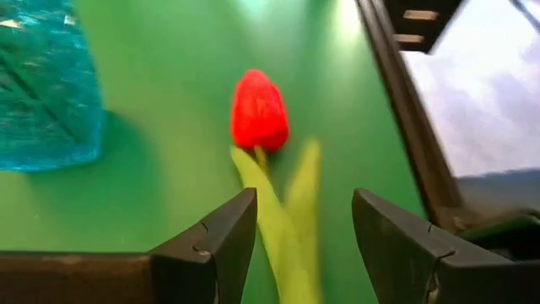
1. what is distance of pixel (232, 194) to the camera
158 millimetres
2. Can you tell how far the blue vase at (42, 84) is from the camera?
111 millimetres
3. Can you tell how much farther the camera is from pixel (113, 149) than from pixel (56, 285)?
129 millimetres
